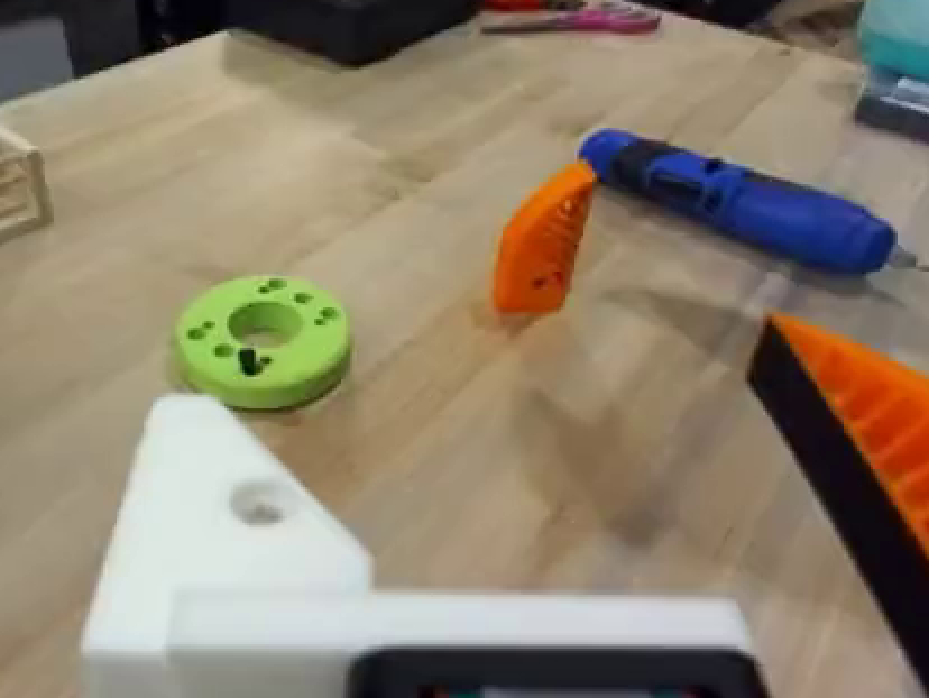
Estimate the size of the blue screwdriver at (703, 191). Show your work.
Physical size ≈ 23.1 cm
Edges: (583, 151), (919, 263)
Apparent size = √((919 - 583)² + (263 - 151)²) = 354 px
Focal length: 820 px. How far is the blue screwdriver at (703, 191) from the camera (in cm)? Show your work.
Distance from the camera = focal length × physical size / apparent size = 820 × 23.1 / 354 = 53.5 cm
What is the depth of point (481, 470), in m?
0.38
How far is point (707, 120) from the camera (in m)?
0.70
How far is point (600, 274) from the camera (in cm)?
50.8
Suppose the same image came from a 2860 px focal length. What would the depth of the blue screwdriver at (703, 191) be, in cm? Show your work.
Distance from the camera = focal length × physical size / apparent size = 2860 × 23.1 / 354 = 186.6 cm
